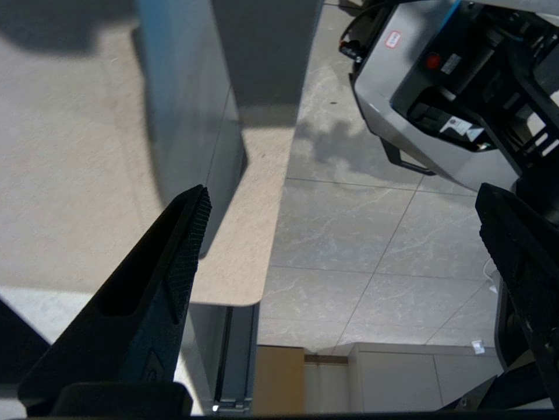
What depth would a depth sensor at the camera report for the spot at <479, 338>? Roughly is fine. Depth: 2.3 m.
What depth would a depth sensor at the camera report for the spot at <311, 128>? Roughly is fine. Looks like 1.2 m.
Estimate depth: the spot at <316, 102>. Roughly is fine. Approximately 1.1 m.
